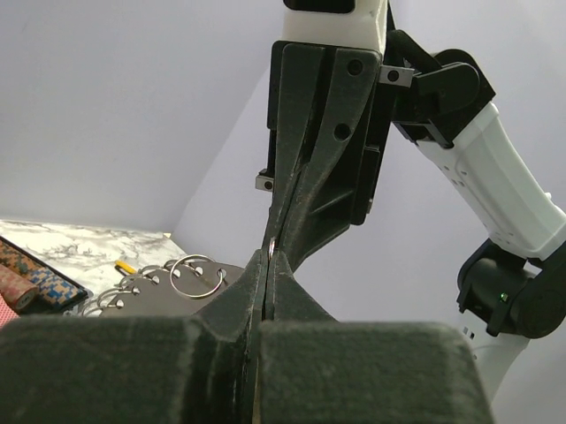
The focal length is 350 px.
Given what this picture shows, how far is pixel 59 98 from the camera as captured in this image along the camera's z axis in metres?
0.595

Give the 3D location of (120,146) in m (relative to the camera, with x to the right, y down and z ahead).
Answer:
(-0.354, -0.151, 0.740)

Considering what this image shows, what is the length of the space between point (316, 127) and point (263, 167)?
2.515ft

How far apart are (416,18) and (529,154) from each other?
39.9cm

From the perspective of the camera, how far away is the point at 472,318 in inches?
15.88

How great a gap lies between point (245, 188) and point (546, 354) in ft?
2.489

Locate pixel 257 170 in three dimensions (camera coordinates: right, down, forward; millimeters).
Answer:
(-75, -124, 946)

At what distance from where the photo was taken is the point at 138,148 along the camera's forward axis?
77.8 centimetres

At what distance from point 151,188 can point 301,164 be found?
78.3 centimetres

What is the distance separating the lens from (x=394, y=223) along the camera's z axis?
31.21 inches

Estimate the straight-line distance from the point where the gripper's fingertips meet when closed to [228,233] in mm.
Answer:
826

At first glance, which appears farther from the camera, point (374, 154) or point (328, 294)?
point (328, 294)

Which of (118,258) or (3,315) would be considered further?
(118,258)

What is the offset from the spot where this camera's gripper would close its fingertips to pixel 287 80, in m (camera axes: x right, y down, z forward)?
(0.008, -0.089, 0.030)

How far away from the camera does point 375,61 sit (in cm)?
16.8

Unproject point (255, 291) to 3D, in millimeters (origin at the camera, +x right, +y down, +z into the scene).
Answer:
(-9, 21, 99)

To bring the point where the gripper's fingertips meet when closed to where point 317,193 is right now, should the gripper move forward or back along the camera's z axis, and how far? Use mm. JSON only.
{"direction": "forward", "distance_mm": 22}

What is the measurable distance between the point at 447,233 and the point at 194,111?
2.151 ft

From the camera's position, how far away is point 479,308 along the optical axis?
405 mm

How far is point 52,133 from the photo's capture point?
0.616 metres

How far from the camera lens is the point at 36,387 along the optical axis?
30 millimetres

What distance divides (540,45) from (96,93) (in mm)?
880

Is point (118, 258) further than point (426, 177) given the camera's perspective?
No

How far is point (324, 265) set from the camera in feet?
2.779

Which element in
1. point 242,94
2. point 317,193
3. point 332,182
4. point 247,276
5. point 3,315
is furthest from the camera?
point 242,94

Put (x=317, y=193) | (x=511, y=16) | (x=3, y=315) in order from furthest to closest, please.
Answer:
(x=511, y=16) → (x=3, y=315) → (x=317, y=193)

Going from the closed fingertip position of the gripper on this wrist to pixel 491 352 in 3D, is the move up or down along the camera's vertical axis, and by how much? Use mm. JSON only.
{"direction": "down", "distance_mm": 133}
